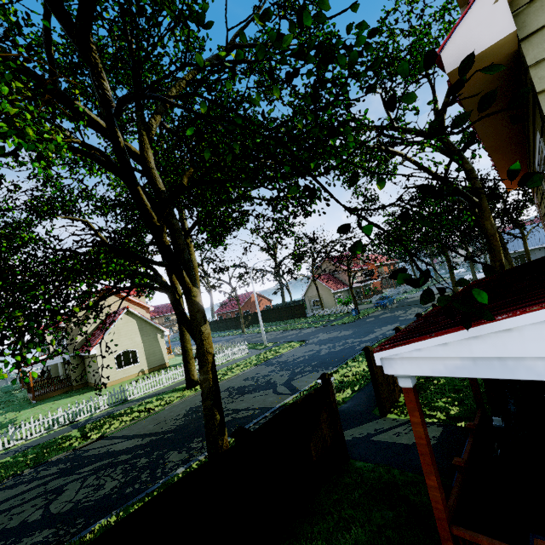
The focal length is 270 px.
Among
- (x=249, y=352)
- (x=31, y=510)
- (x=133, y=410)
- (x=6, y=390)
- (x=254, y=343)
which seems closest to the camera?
(x=31, y=510)

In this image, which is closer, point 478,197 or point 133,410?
point 478,197

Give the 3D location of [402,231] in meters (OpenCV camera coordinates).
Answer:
(8.61, -2.74, 18.06)

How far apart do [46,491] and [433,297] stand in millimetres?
13321

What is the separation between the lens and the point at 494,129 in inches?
155

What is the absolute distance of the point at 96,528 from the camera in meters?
6.57

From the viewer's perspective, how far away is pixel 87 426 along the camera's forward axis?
48.1 feet

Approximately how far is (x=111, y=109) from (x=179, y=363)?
2711 centimetres

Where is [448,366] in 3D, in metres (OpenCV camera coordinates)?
(1.93, 1.03, 2.98)

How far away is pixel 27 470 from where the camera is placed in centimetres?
1106

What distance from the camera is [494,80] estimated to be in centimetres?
277

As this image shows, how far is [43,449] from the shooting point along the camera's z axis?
12.6 m

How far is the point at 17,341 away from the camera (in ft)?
20.6

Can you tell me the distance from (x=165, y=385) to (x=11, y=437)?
8.09 meters

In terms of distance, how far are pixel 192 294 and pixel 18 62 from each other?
652 cm

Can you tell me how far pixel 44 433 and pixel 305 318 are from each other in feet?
111

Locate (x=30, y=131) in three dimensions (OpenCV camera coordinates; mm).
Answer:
(-4091, -2380, 4602)

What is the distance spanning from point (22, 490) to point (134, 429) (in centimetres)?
404

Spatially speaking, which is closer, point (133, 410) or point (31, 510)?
point (31, 510)

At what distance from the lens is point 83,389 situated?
2503 cm

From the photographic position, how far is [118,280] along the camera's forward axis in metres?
12.4

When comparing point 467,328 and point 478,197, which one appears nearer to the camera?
point 467,328

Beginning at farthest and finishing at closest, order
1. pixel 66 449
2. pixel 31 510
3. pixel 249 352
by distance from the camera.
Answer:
pixel 249 352 > pixel 66 449 > pixel 31 510
